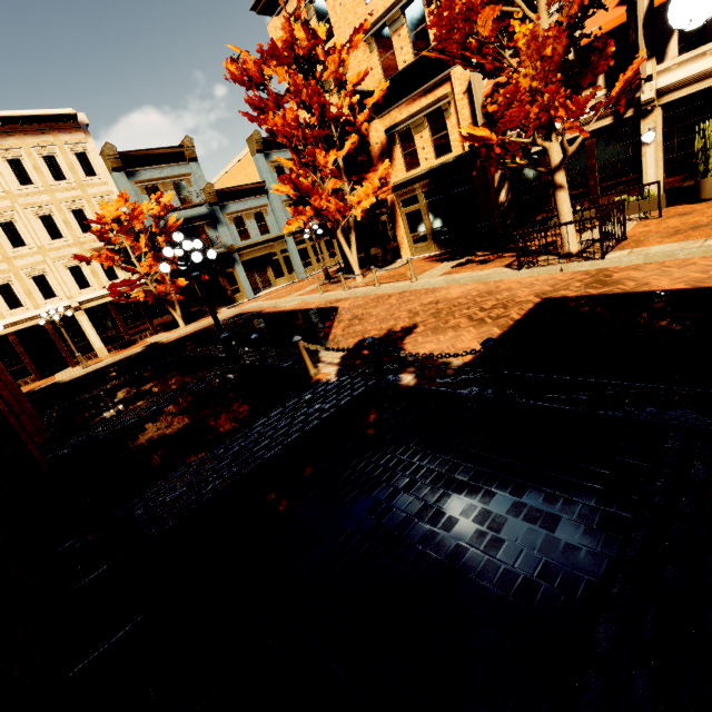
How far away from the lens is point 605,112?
467 inches

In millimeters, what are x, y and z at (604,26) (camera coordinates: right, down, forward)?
(7339, -9736, 10508)

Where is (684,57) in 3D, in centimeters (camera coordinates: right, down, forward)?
(957, -870, 1037)

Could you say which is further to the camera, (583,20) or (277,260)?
(277,260)

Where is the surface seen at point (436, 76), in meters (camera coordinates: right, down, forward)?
(3.42, -11.85, 15.08)

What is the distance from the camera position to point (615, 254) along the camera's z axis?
8500mm

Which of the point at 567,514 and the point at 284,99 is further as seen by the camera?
the point at 284,99

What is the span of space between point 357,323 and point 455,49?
6.74 m

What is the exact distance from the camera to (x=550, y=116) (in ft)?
25.0

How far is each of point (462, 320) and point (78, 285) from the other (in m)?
23.9

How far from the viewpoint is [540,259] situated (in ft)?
33.8

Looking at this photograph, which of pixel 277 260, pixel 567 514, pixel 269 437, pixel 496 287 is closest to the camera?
pixel 567 514

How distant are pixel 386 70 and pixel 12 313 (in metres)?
23.5

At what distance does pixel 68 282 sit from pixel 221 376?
1884 cm

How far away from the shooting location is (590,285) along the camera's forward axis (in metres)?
7.49

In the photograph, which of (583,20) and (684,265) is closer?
(684,265)

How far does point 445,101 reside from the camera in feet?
49.4

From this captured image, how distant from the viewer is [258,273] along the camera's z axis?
29500mm

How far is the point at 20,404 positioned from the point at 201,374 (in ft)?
13.4

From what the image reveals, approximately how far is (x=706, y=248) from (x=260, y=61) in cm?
1531

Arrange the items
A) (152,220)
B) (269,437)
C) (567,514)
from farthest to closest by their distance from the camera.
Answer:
1. (152,220)
2. (269,437)
3. (567,514)

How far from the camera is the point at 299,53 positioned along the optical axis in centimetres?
1379

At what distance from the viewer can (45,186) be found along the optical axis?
797 inches
